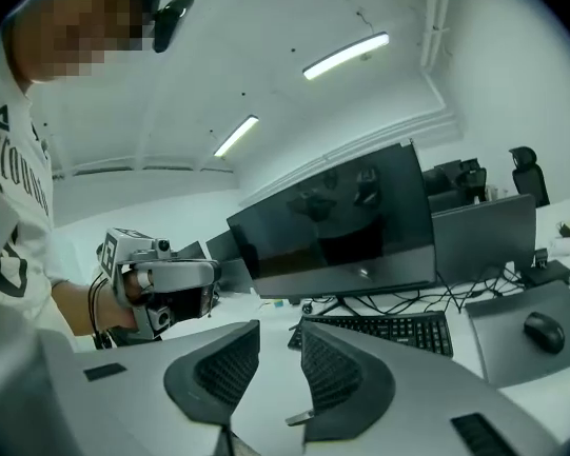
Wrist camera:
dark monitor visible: Yes
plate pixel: Plate not found
